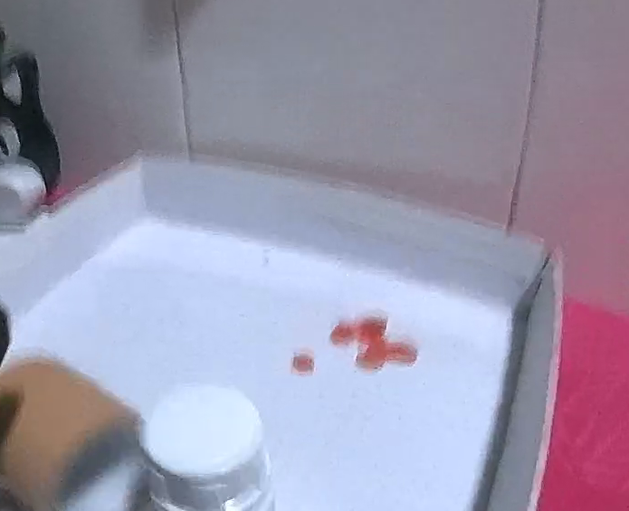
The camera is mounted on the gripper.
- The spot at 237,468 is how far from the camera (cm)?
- Around 12.4 centimeters.
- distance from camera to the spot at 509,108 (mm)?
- Around 275 millimeters.
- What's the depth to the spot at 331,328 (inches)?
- Around 10.4 inches.
